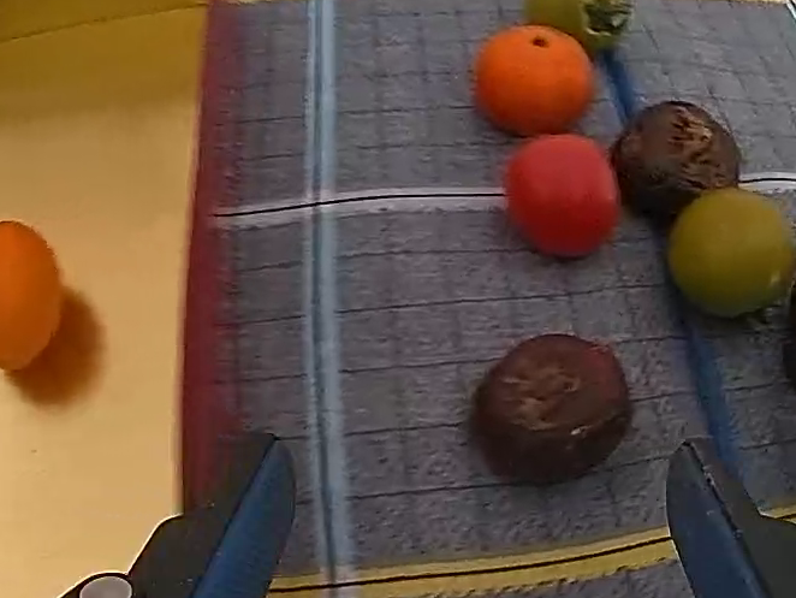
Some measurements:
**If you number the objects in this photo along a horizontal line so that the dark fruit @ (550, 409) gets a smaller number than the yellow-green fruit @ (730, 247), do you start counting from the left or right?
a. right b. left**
b

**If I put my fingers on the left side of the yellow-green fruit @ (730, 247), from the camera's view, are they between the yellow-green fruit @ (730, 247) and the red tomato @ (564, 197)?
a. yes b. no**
a

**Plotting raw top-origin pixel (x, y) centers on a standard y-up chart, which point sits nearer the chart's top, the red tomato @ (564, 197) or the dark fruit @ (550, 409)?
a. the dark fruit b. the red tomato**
a

